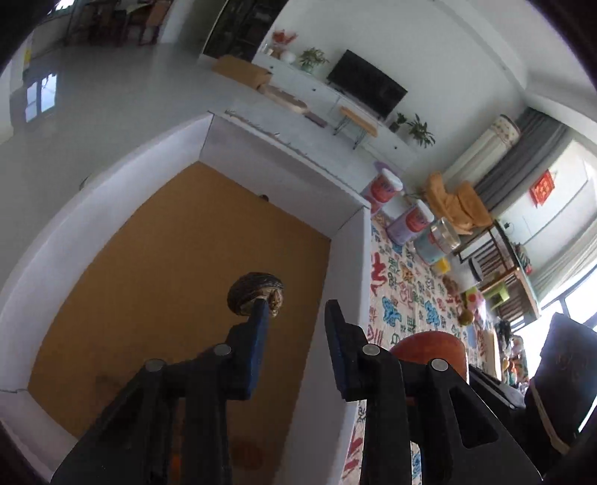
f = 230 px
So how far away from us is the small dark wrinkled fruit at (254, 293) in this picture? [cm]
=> 11.8
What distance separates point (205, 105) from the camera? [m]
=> 1.542
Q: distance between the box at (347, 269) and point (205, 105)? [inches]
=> 75.2
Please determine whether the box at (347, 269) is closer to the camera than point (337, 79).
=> Yes
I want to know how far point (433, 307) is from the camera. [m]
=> 0.499
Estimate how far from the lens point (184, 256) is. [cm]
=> 26.6
